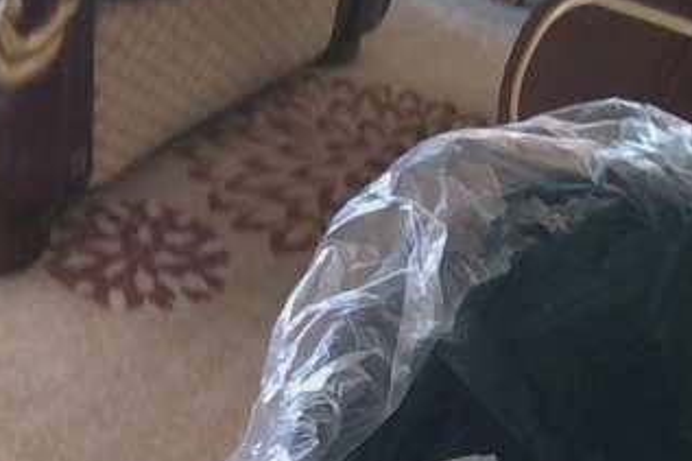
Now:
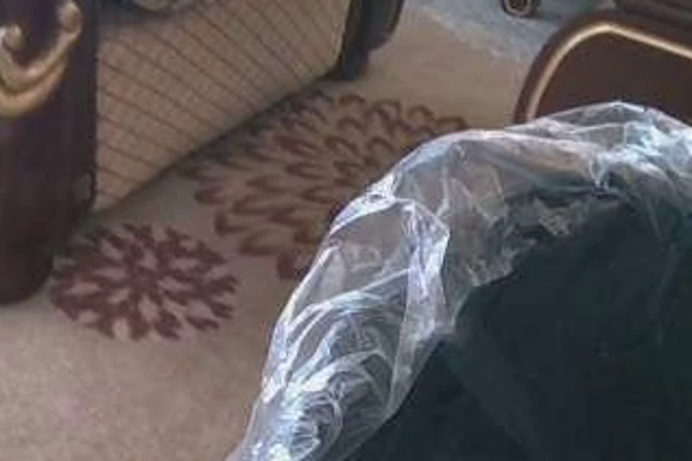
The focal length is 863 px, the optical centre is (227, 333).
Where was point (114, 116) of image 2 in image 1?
[110, 92]
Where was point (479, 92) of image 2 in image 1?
[467, 77]
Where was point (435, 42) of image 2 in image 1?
[424, 29]
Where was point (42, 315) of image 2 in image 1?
[40, 285]
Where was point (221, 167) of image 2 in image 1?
[215, 146]
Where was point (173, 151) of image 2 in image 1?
[168, 129]
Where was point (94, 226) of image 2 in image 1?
[91, 202]
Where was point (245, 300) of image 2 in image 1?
[239, 273]
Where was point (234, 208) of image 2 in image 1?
[227, 186]
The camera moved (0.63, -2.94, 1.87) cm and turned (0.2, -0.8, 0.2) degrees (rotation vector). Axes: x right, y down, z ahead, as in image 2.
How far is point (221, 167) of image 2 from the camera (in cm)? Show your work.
Match in image 1: (215, 146)
Lens distortion: small
Without the rotation = (215, 146) rotated by (-0.2, 0.8, -0.2) degrees = (226, 149)
Shift in y = 149 - 167 = -18 px
Pixels from centre = 149 - 333 = -184 px
Depth = (focal length · move down - pixels from centre · move ahead) / shift = (863 · (-2.94) - (-184) · 1.87) / (-18) = (-2537.22 - (-344.08)) / (-18) = -2193.14 / (-18) = 121.8 cm
